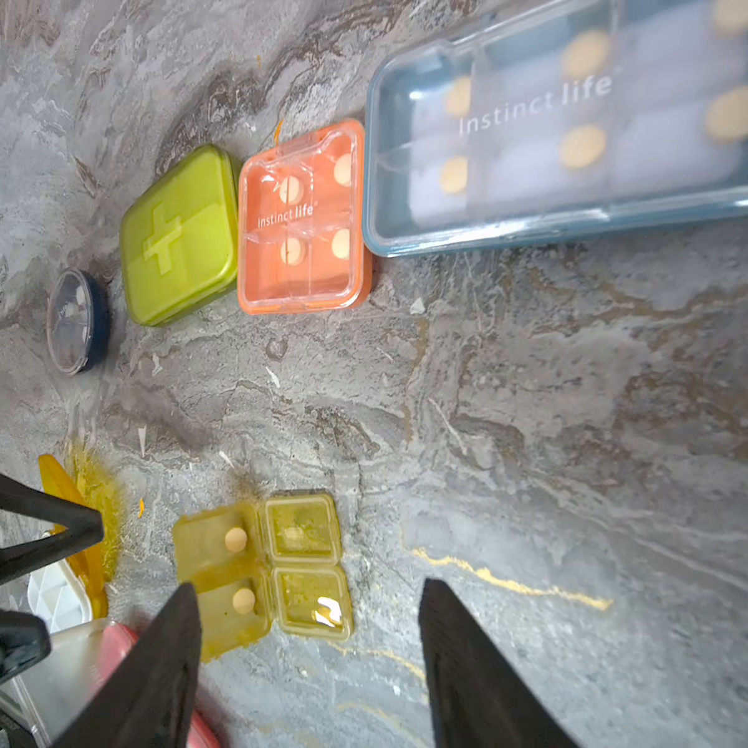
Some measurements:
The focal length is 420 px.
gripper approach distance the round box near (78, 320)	0.223 m.
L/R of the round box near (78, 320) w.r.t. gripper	Left.
